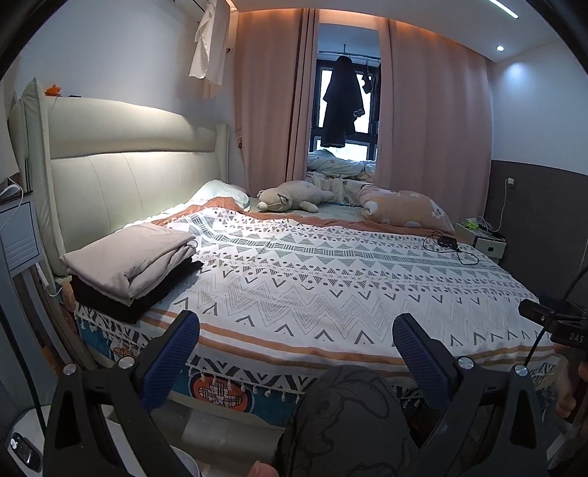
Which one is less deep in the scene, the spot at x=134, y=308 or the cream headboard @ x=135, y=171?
The spot at x=134, y=308

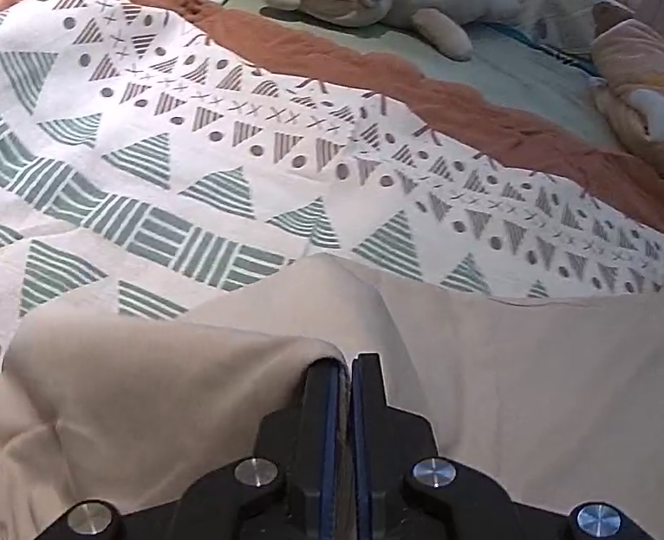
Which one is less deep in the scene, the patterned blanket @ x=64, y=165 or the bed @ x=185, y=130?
The patterned blanket

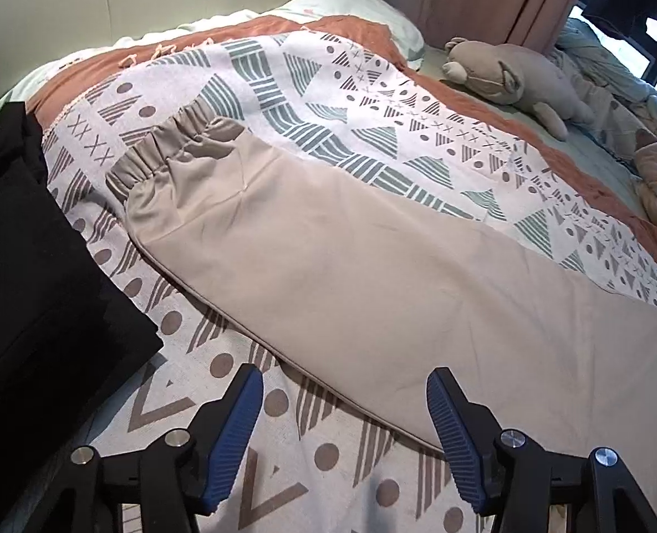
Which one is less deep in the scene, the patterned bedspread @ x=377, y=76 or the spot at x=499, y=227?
The spot at x=499, y=227

